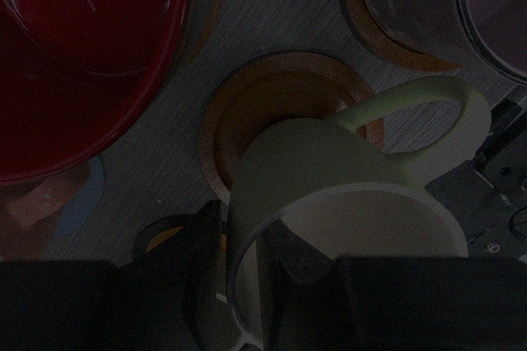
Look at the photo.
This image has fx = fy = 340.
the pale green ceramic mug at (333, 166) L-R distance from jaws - 32 mm right.
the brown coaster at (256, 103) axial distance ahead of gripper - 65 mm.
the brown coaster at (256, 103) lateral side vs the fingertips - Right.
